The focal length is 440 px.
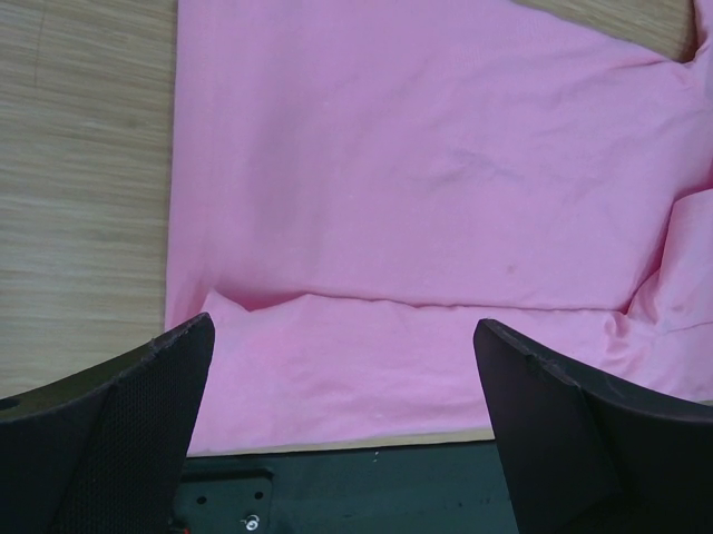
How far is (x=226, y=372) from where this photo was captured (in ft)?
0.996

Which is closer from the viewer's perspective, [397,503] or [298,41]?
[298,41]

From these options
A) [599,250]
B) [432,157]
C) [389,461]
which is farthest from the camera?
[599,250]

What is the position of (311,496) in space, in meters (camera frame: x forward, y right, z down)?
(0.345, -0.037, 0.181)

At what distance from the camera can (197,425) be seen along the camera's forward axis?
305 mm

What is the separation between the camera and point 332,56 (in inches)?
11.11

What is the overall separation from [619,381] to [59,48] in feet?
0.976

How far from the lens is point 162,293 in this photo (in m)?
0.279

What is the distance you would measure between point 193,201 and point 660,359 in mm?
473

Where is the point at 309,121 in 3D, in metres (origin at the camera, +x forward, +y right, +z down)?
(0.286, -0.032, -0.097)

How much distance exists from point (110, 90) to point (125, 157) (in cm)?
3.7

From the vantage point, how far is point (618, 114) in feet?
1.202

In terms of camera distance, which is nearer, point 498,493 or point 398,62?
point 398,62

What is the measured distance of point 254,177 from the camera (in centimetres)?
28.3

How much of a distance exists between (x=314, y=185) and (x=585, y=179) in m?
0.235

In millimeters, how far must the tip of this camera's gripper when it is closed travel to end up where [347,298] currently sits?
172

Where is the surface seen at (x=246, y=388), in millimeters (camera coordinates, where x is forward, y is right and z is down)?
(311, -79, 85)

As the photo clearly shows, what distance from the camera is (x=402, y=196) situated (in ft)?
1.044

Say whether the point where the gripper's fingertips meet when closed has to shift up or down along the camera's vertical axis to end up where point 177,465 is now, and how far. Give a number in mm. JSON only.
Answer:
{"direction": "down", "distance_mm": 34}

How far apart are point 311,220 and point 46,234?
158mm

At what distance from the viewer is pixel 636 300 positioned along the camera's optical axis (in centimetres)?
42.0

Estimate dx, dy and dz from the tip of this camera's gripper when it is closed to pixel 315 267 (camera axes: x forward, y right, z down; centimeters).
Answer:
(15.9, -2.6, -2.0)

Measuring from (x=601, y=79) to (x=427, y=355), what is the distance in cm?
26.6

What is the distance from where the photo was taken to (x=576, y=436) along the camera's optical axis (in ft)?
0.273

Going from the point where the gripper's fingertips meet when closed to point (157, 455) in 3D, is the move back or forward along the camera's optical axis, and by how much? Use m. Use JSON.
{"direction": "back", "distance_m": 0.046}

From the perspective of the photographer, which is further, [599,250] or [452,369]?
[599,250]

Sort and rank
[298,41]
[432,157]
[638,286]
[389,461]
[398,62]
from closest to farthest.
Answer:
1. [298,41]
2. [398,62]
3. [432,157]
4. [389,461]
5. [638,286]
